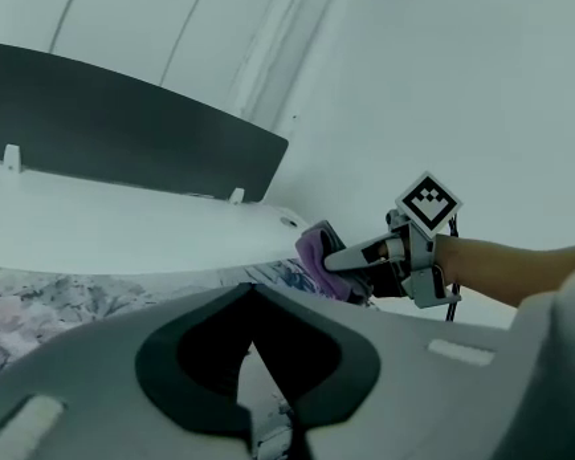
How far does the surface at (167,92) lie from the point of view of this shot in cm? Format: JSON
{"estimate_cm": 30.3}

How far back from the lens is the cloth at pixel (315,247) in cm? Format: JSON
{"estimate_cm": 28.7}

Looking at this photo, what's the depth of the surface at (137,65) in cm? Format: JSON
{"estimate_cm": 29.6}

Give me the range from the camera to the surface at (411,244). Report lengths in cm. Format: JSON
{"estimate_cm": 23.1}

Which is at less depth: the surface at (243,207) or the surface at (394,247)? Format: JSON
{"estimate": "surface at (394,247)"}

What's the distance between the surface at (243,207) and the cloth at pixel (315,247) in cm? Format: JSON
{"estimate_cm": 40.6}

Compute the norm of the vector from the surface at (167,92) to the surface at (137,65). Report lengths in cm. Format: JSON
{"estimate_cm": 16.2}

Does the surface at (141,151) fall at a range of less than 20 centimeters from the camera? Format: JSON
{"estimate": false}

